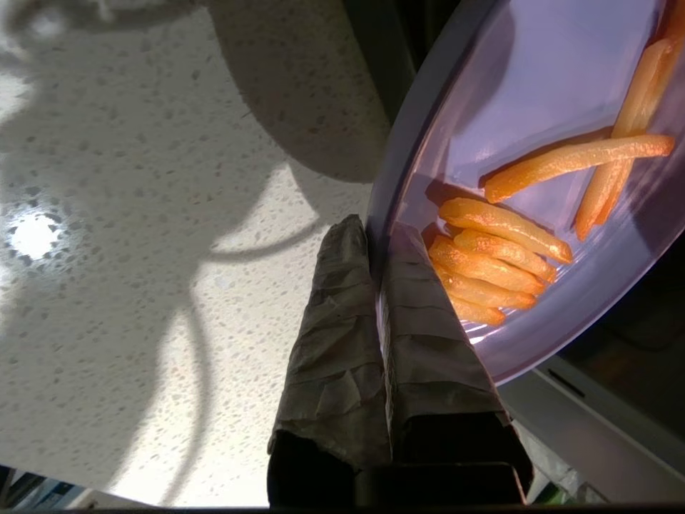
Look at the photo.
Q: How far does the spot at pixel (x=485, y=277) lie from the point of view of this shot in metres? Answer in a sentence.
A: The scene depth at the spot at pixel (x=485, y=277) is 0.171 m.
Q: Estimate the camera's range to the spot at pixel (x=534, y=188). (in metres) Answer in a sentence.
A: The range from the camera to the spot at pixel (x=534, y=188) is 0.173 m.
Q: Which one is less deep in the scene, the spot at pixel (x=212, y=140) or the spot at pixel (x=541, y=59)? Answer in a sentence.
A: Between the spot at pixel (x=212, y=140) and the spot at pixel (x=541, y=59), the lens is nearest to the spot at pixel (x=541, y=59).
Q: Depth of the spot at pixel (x=7, y=413) from the viewer in metres? Answer in a sentence.
A: From the viewpoint of this photo, the spot at pixel (x=7, y=413) is 0.198 m away.
Q: What is the depth value of the spot at pixel (x=210, y=387) in metres? Answer in a sentence.
A: The spot at pixel (x=210, y=387) sits 0.264 m from the camera.
Q: how about the spot at pixel (x=232, y=242), is it farther than 0.3 m from the camera
Write 1 for yes and 0 for no.
A: 0
